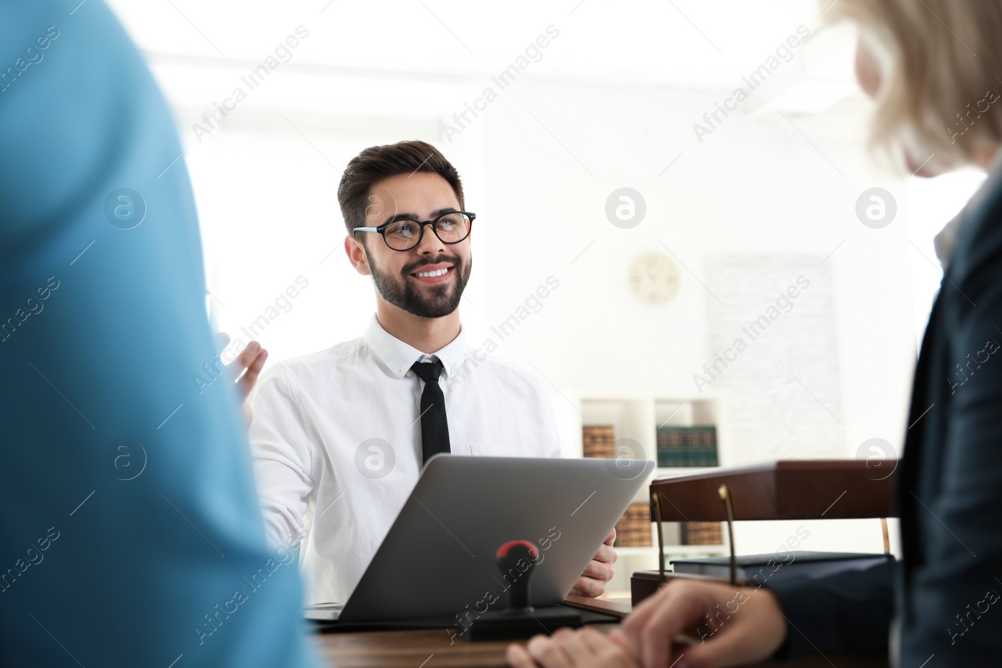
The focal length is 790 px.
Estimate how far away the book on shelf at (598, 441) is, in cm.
434.4
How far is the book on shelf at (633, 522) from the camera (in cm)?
432.4
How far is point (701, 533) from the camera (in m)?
4.418
